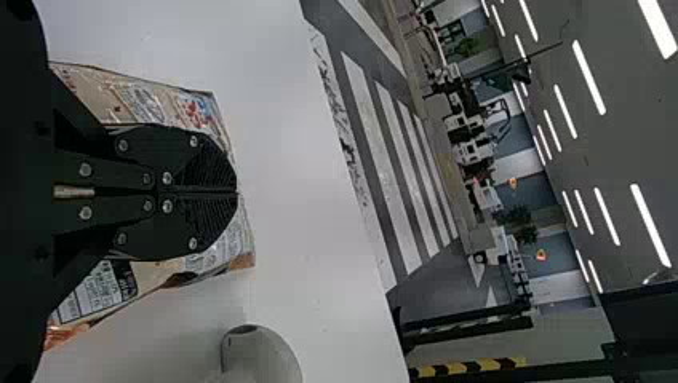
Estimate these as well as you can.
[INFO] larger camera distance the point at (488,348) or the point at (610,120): The point at (610,120).
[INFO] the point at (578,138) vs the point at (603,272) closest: The point at (578,138).
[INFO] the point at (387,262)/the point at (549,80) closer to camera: The point at (387,262).
